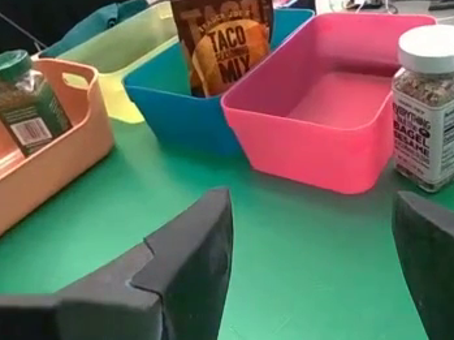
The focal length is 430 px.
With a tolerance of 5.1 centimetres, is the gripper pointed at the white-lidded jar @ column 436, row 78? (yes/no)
No
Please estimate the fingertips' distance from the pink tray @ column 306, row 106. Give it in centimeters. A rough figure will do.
32 centimetres
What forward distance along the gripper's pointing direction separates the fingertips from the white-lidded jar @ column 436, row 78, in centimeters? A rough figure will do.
16 centimetres
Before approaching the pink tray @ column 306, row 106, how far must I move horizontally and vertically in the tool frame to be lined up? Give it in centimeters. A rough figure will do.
2 centimetres to the right, 7 centimetres down
